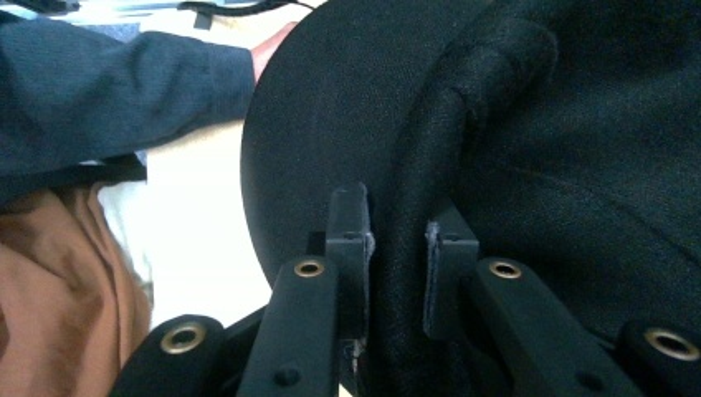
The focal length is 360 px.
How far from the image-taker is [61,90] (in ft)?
1.041

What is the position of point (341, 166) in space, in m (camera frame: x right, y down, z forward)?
(-0.003, -0.013, 0.148)

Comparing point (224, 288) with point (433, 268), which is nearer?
point (433, 268)

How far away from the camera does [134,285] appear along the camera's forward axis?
40.2 cm

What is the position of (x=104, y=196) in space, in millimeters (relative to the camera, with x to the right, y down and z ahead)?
(-292, -3, 425)

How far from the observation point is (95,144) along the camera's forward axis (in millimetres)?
368

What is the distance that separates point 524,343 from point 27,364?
0.431m

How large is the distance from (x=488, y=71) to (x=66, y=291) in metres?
0.432

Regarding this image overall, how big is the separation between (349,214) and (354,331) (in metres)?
0.027

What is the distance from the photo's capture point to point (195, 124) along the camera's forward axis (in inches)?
15.91

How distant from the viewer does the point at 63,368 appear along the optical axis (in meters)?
0.337

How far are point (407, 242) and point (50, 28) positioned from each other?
0.392 m

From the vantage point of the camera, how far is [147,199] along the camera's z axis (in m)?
0.423

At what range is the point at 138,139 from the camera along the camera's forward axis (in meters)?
0.379

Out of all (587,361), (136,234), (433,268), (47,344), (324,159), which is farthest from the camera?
(136,234)

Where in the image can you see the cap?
[511, 124]

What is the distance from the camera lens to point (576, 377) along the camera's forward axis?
0.048 metres

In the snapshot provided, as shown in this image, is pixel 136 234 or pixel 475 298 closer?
pixel 475 298

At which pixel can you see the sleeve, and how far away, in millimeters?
(106,81), 330 millimeters
